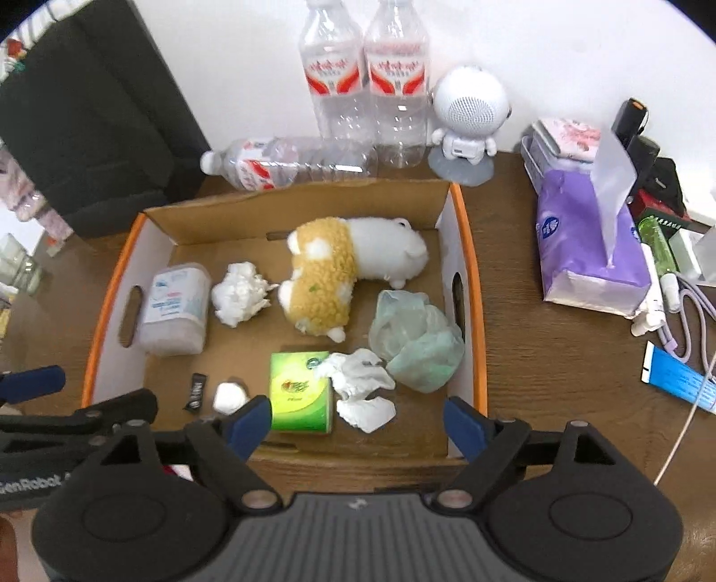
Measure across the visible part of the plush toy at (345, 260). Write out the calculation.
Real span ≈ 12.0 cm
Endpoints: (286, 315), (391, 220)
Span in pixels = √((391 - 286)² + (315 - 220)²) = 142 px
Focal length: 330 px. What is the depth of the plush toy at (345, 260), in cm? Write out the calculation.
Depth = focal length × real span / span in pixels = 330 × 12.0 / 142 = 27.9 cm
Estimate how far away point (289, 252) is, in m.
0.332
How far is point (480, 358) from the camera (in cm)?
20.2
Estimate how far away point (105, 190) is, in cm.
31.4
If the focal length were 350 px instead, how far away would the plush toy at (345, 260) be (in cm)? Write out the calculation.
Depth = focal length × real span / span in pixels = 350 × 12.0 / 142 = 29.6 cm
